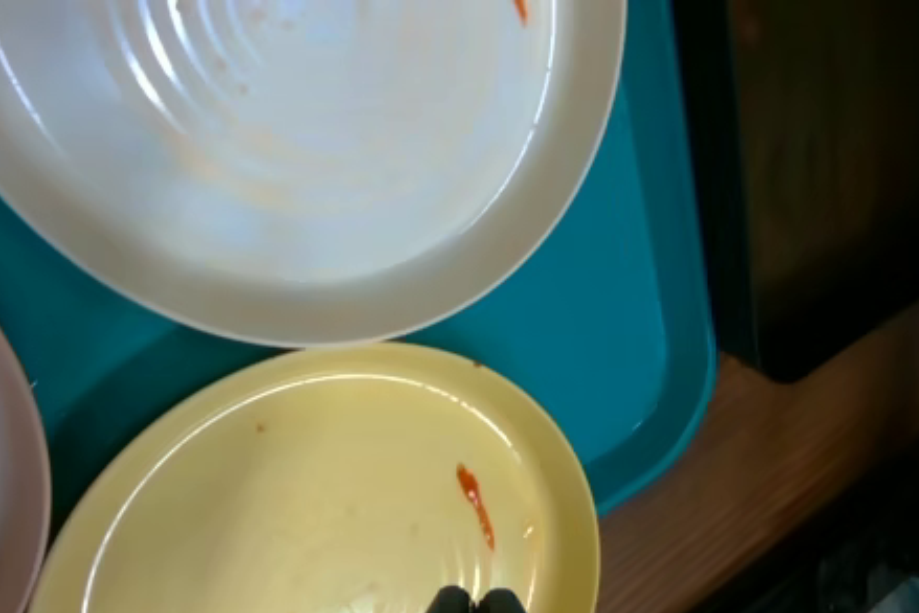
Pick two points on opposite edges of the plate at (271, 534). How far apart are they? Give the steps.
Actual size ~ 17.6 cm
Edges: (43, 576), (595, 522)
Size in the image = sqrt((595 - 43)**2 + (576 - 522)**2) = 555 px
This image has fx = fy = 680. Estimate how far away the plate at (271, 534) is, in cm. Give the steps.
Depth = focal length * actual size / size in the image = 680 * 17.6 / 555 = 21.6 cm
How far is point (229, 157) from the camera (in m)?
0.180
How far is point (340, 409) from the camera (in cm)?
21.2
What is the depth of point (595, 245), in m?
0.249
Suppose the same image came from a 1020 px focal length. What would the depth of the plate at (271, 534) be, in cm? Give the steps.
Depth = focal length * actual size / size in the image = 1020 * 17.6 / 555 = 32.3 cm
